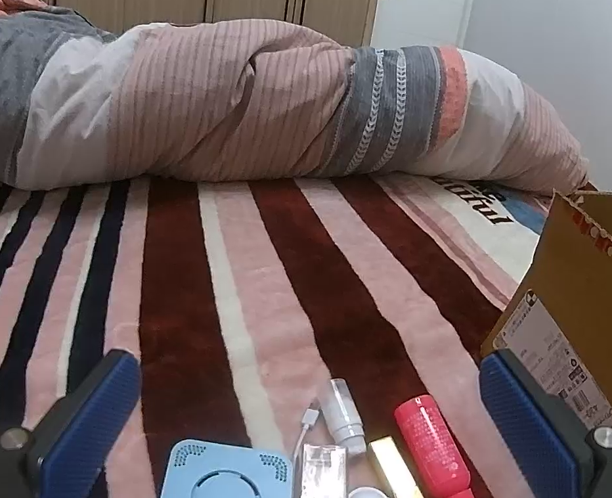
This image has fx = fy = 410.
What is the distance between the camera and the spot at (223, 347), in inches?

I'd estimate 12.9 inches.

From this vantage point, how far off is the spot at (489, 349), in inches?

That's 12.9 inches.

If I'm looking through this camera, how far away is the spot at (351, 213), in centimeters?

About 55.6 centimeters.

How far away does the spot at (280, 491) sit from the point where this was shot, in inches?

8.3 inches, roughly.

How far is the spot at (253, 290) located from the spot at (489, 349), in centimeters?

About 23.2 centimeters, straight-line.

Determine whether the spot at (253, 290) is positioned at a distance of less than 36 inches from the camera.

yes

